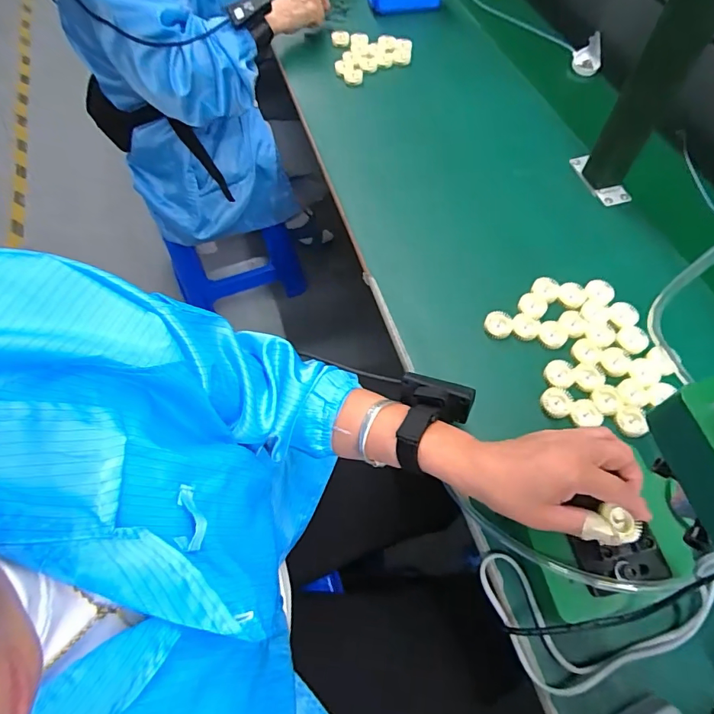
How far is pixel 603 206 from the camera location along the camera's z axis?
64.0 cm

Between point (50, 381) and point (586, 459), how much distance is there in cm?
36.1

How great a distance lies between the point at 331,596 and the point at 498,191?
623 millimetres

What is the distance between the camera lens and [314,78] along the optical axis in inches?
31.42

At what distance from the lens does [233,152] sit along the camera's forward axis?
38.42 inches

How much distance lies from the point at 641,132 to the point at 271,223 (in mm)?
821

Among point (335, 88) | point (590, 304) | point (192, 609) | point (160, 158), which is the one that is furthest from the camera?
point (160, 158)

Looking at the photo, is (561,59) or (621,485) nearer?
(621,485)

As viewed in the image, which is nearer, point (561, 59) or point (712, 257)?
point (712, 257)

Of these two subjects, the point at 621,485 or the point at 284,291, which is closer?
the point at 621,485

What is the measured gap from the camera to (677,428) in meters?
0.220

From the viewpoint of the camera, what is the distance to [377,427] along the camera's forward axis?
0.408m

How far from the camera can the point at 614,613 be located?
1.175 ft

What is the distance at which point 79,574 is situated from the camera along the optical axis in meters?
0.203

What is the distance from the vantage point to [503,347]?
1.763 feet

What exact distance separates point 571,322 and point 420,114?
43.2cm

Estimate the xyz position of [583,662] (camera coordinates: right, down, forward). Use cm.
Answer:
(19.1, 25.9, 38.5)

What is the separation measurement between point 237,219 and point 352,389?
80.0 centimetres

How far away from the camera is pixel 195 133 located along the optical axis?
930mm

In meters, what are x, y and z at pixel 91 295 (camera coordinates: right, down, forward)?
(-0.152, -0.035, 0.260)

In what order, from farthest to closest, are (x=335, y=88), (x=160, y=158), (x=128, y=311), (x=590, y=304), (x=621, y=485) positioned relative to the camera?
(x=160, y=158), (x=335, y=88), (x=590, y=304), (x=621, y=485), (x=128, y=311)

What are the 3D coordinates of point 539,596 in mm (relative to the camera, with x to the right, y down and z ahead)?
(159, 209, 396)

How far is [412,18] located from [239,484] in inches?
36.24
